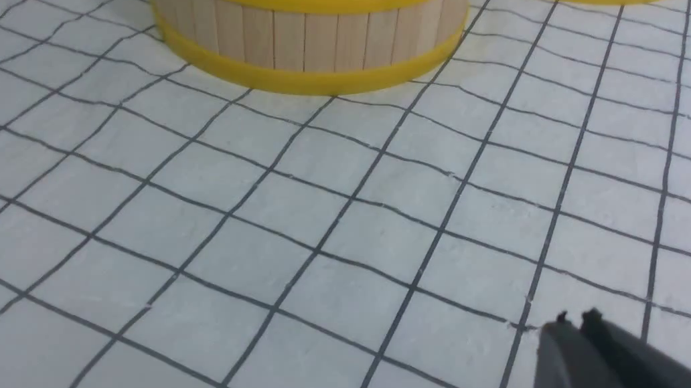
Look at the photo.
### Is the spot at pixel (216, 49) more than 800 mm from where the picture was taken? Reply YES or NO.
NO

### In the actual world, the spot at pixel (408, 234) is how far from the spot at pixel (292, 23)? Tell me briefly.
It comes to 138 mm.

### distance from camera to the spot at pixel (19, 237)? Tell me briefly.
Maybe 278 mm.

### Judging from the image, how far is the spot at pixel (216, 49) from the spot at pixel (624, 174)? Tell me briefly.
About 246 mm apart.

### In this picture, how far from the camera is the spot at pixel (624, 174)? Tell me briefly.
Maybe 338 mm.

